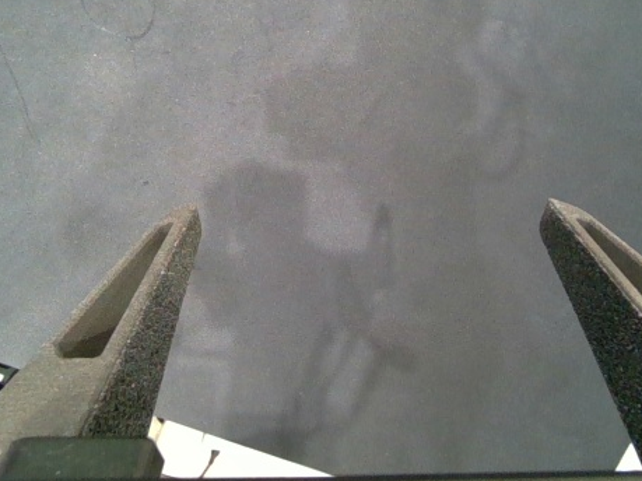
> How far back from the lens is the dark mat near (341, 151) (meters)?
The camera is 0.286 m from the dark mat near (341, 151).
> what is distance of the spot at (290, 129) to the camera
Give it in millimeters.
280 mm from the camera.
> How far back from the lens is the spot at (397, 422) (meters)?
Around 0.324 m.
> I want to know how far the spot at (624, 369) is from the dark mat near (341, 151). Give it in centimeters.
Approximately 22.0 cm.
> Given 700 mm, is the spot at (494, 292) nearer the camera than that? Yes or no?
yes
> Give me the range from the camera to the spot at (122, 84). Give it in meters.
Close to 0.265 m.
